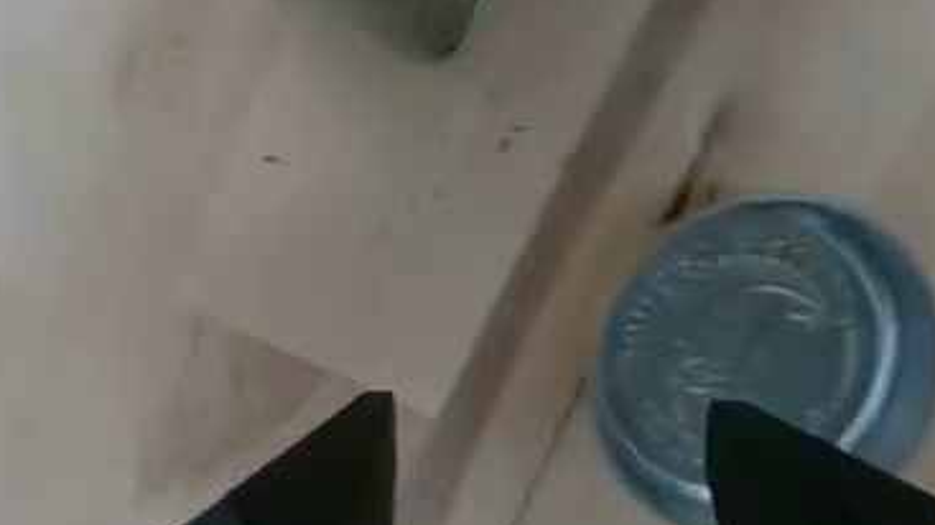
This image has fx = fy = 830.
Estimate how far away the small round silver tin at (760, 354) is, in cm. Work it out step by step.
Physical size ≈ 5.6 cm
Endpoints: (591, 417), (930, 292)
Apparent size = √((930 − 591)² + (417 − 292)²) = 361 px
Distance = focal length × physical size ÷ apparent size = 830 × 5.6 ÷ 361 = 12.9 cm
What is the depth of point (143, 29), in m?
0.12
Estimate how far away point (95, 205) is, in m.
0.13
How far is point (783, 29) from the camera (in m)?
0.12
